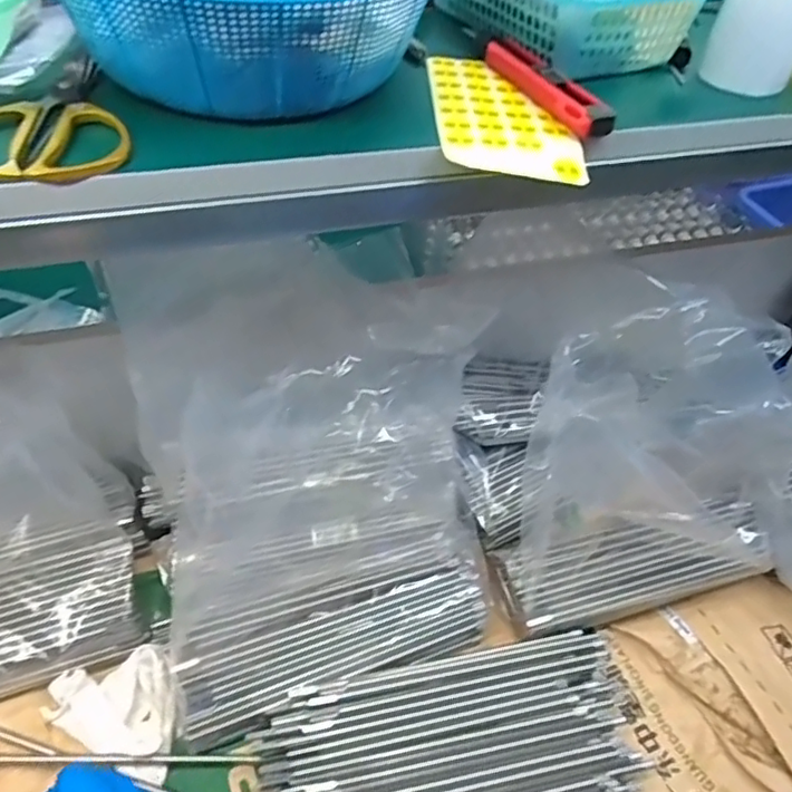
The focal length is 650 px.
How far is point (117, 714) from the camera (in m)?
0.558
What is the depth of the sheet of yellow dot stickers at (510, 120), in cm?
45.1
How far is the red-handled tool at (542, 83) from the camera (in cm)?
46.5
